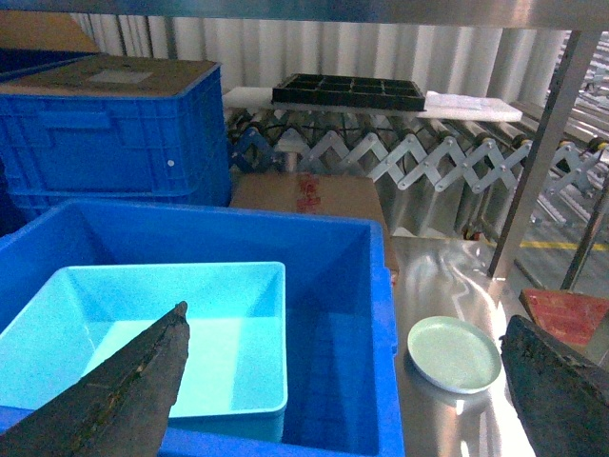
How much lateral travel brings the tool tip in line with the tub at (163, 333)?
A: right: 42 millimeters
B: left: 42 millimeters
B
